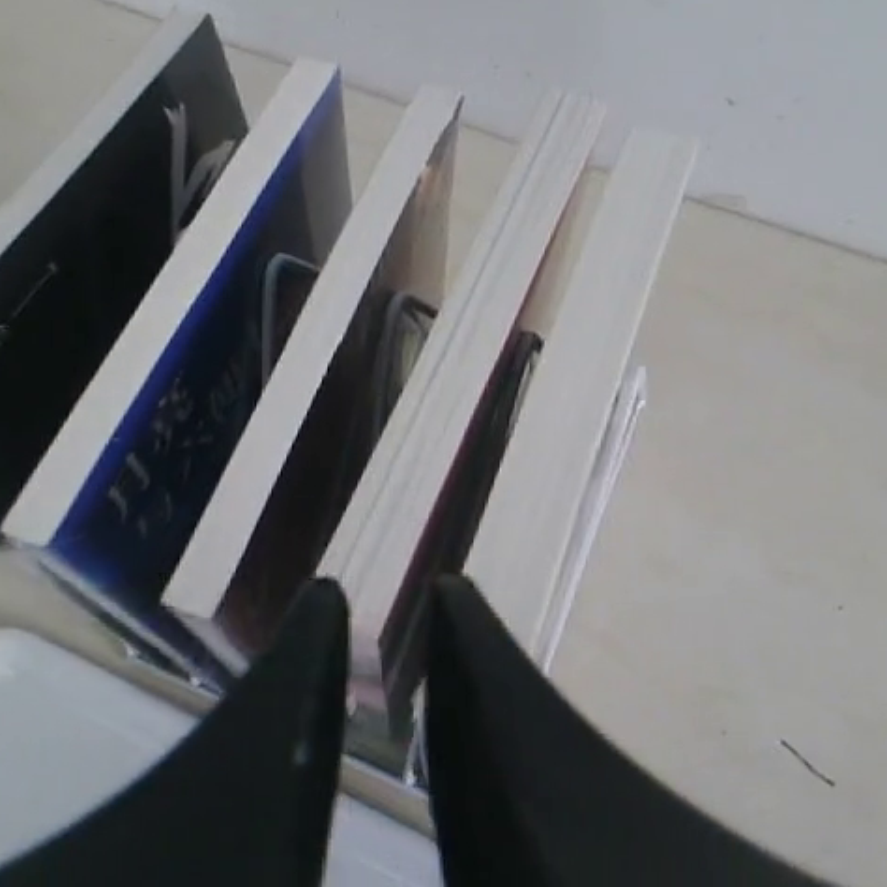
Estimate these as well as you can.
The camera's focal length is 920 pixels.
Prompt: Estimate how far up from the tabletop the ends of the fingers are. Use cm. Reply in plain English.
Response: To bring its tips level with the tabletop, the hand must descend 26.2 centimeters.

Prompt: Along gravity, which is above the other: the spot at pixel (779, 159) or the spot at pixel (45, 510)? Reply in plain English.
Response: Of the spot at pixel (779, 159) and the spot at pixel (45, 510), the spot at pixel (45, 510) is higher.

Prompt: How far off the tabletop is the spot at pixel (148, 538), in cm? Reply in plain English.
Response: Relative to the tabletop, the height of the spot at pixel (148, 538) is 17.5 centimeters.

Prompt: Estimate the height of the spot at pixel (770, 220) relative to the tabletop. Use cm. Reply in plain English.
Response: Relative to the tabletop, the height of the spot at pixel (770, 220) is 0.0 centimeters.

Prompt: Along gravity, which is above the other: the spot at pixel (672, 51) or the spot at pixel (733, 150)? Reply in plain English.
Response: Of the spot at pixel (672, 51) and the spot at pixel (733, 150), the spot at pixel (672, 51) is higher.

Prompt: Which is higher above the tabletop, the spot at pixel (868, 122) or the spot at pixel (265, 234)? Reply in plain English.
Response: Of the spot at pixel (868, 122) and the spot at pixel (265, 234), the spot at pixel (265, 234) is higher.

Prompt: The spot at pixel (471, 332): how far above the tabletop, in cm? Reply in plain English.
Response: The spot at pixel (471, 332) is 21.3 centimeters above the tabletop.

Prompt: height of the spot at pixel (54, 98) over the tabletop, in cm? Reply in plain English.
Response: Measured up from the tabletop, the spot at pixel (54, 98) is at 0.0 centimeters.

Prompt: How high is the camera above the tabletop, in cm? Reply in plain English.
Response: The camera is 38.3 centimeters above the tabletop.

